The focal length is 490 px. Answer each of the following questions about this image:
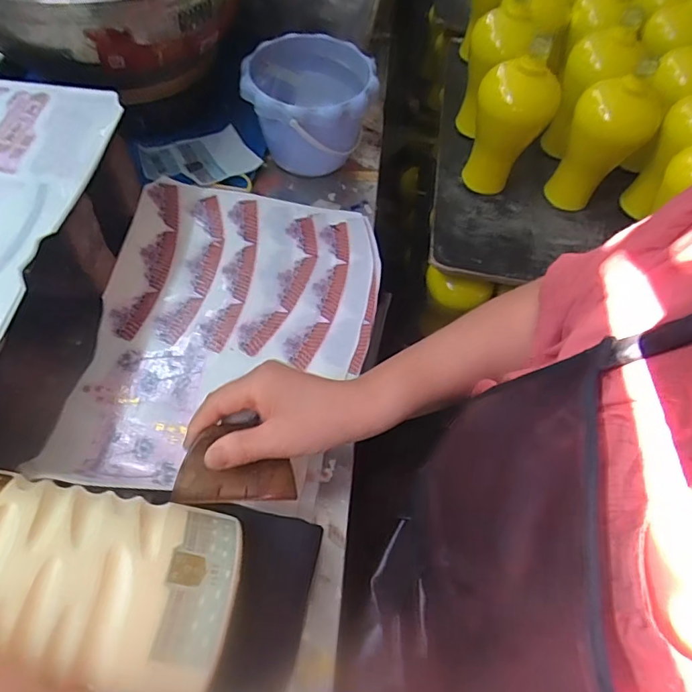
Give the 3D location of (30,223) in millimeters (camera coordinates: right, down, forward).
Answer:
(-258, -100, 397)

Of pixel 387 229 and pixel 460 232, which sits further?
pixel 387 229

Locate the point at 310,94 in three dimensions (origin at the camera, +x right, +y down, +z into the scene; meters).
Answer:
(-0.048, -0.333, 0.644)

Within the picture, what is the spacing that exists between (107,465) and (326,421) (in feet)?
0.719

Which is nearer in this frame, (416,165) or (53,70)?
(53,70)

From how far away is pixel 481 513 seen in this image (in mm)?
283

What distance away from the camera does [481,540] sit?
275 mm

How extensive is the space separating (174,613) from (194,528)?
0.173ft

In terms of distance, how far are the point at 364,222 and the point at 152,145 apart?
30.2cm

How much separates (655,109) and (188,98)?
587 millimetres

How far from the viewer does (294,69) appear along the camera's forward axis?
630mm

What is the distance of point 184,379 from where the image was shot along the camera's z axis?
1.576 ft

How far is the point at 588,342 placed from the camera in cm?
27.3

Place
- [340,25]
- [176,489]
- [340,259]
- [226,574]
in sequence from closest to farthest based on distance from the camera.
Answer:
[226,574] < [176,489] < [340,259] < [340,25]

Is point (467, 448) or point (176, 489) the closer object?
point (467, 448)

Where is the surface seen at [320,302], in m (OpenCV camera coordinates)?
(-0.028, -0.048, 0.542)

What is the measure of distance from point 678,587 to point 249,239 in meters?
0.510

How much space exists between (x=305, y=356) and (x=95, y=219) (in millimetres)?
242

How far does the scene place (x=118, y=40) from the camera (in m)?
0.487

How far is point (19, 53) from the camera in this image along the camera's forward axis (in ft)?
1.675

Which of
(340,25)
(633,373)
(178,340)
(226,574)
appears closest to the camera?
(633,373)

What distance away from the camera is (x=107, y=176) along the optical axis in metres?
0.478

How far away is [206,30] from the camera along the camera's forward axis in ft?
1.773
